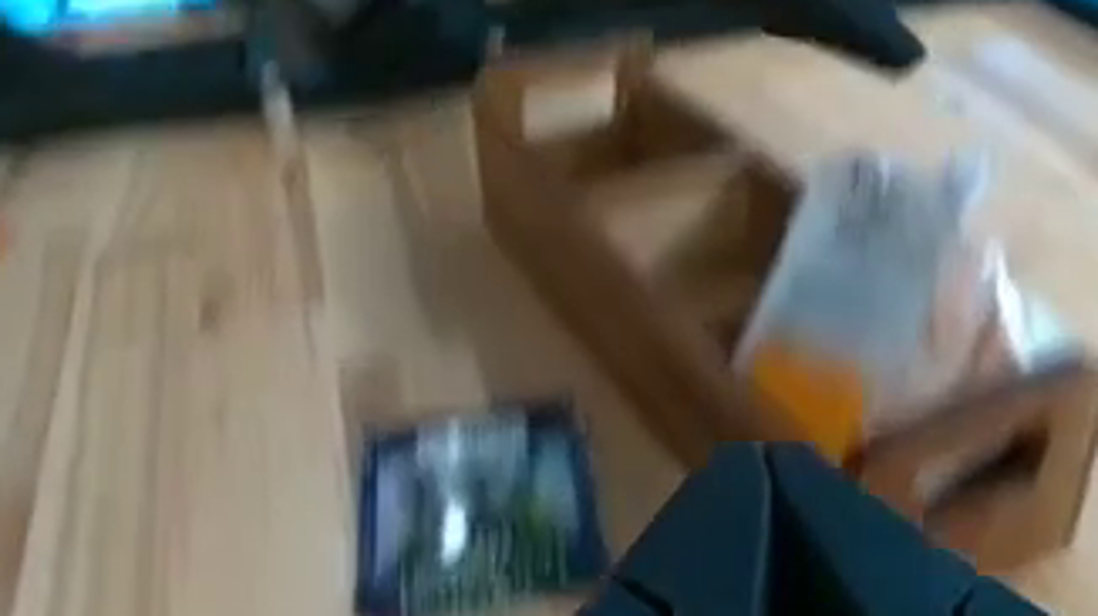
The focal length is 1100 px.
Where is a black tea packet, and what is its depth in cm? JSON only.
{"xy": [476, 479], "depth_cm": 31.2}
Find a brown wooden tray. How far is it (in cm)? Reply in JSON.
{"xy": [634, 203], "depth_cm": 36.2}
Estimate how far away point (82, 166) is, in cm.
49.0
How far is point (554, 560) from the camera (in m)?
0.288
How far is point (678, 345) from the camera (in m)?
0.300
